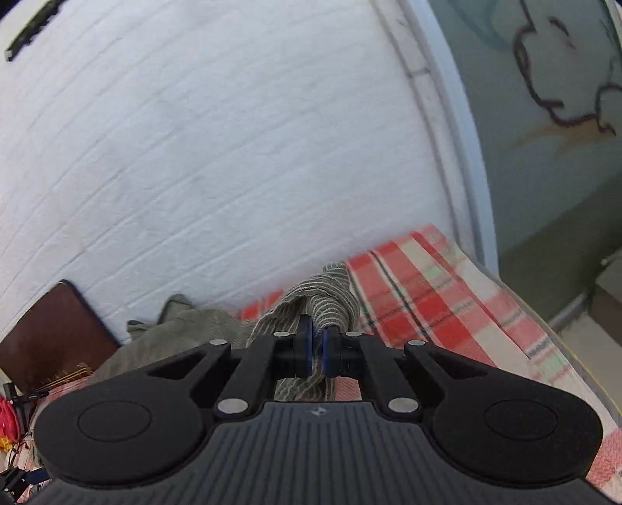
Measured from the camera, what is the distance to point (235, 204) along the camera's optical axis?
43.6 centimetres

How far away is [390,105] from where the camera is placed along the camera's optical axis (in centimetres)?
37.8

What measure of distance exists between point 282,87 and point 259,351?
0.385 m

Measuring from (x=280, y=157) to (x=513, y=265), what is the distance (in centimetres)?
54.9

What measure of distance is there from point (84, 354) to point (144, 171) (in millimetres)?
496

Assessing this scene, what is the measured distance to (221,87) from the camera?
0.354 m

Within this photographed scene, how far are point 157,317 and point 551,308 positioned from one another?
104.6 cm

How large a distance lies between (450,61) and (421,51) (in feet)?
0.147

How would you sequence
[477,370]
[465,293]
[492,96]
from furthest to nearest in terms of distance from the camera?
[492,96], [465,293], [477,370]

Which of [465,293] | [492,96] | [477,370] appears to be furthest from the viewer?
[492,96]

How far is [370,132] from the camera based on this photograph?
39.7cm

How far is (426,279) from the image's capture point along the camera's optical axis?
353 millimetres

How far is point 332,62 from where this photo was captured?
13.24 inches

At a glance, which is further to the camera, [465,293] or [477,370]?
[465,293]

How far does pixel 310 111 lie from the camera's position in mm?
372

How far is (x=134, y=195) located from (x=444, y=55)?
1.801 feet

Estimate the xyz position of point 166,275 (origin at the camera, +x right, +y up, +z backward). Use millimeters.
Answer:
(-289, -28, -493)

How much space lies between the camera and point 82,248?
0.447 metres

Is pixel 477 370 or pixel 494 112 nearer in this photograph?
pixel 477 370

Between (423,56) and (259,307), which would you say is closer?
(423,56)

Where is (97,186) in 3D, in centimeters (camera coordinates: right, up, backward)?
(-41.4, 13.8, -40.9)

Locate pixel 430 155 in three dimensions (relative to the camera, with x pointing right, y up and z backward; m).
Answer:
(0.180, 0.172, -0.426)

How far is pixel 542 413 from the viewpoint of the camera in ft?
0.146
